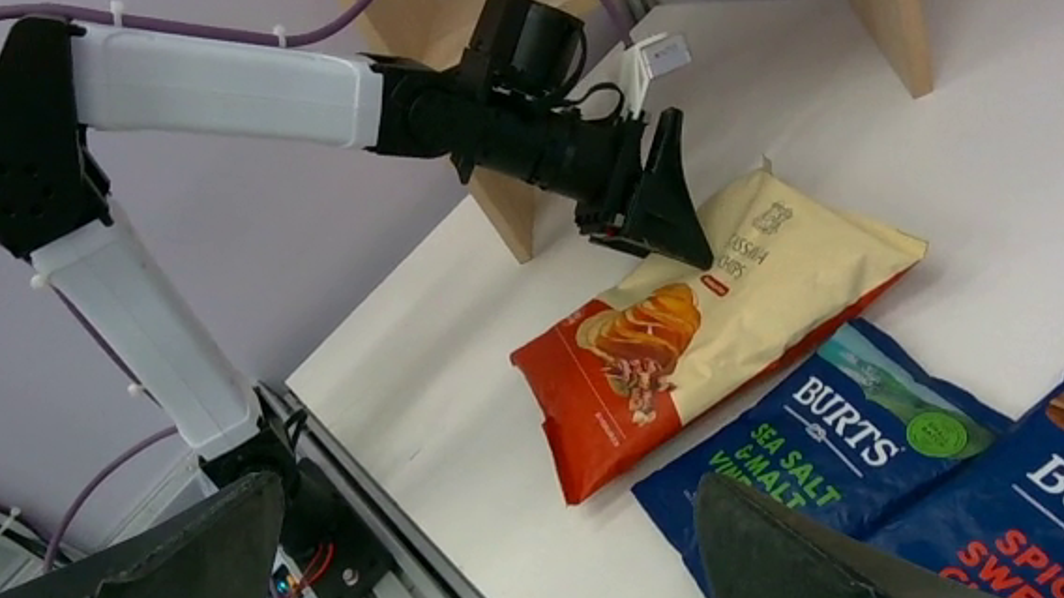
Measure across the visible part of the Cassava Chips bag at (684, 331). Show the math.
Real size ≈ 26.0 cm
Edges: (547, 436), (839, 214)
Size in pixels = √((839 - 547)² + (436 - 214)²) = 367 px
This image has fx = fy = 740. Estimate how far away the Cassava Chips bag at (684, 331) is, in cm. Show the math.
Depth = focal length × real size / size in pixels = 740 × 26.0 / 367 = 52.4 cm
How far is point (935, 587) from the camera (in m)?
0.084
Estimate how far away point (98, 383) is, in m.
0.812
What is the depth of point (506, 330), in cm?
72.1
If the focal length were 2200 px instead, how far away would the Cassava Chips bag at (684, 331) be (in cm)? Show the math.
Depth = focal length × real size / size in pixels = 2200 × 26.0 / 367 = 155.9 cm
